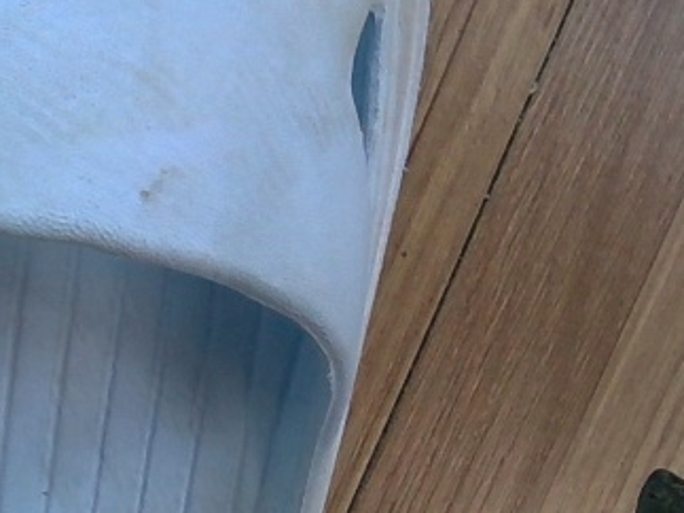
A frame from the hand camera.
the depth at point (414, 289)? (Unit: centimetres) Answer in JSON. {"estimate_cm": 16.9}
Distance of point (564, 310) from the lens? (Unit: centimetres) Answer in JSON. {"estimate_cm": 17.5}
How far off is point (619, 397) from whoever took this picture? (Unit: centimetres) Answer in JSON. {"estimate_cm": 17.8}
